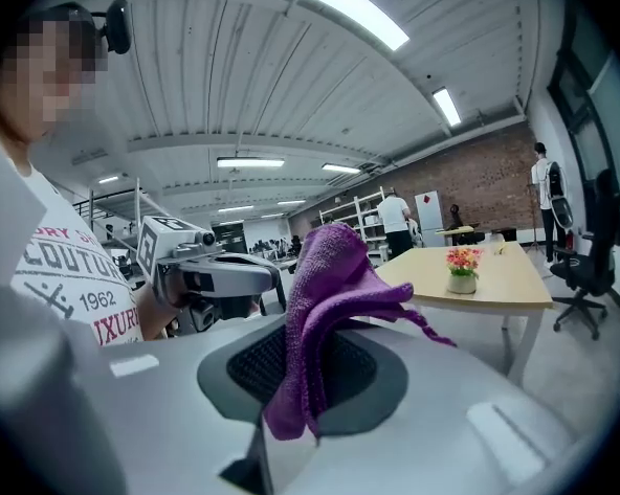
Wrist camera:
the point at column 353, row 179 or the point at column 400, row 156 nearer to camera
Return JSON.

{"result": "point at column 400, row 156"}

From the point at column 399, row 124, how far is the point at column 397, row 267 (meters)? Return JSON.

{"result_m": 3.23}

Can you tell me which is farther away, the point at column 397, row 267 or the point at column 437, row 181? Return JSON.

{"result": "point at column 437, row 181"}

